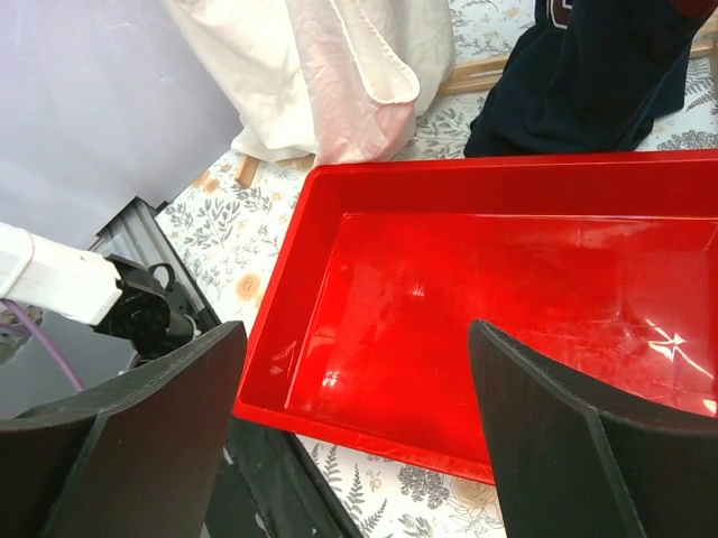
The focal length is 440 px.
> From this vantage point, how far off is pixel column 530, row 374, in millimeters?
about 95mm
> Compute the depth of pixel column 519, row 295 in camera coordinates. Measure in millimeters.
about 437mm
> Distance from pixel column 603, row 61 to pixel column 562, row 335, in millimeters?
about 230mm
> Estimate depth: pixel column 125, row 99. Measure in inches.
about 25.9in
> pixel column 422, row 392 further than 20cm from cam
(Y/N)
Y
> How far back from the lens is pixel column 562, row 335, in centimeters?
about 40.6cm
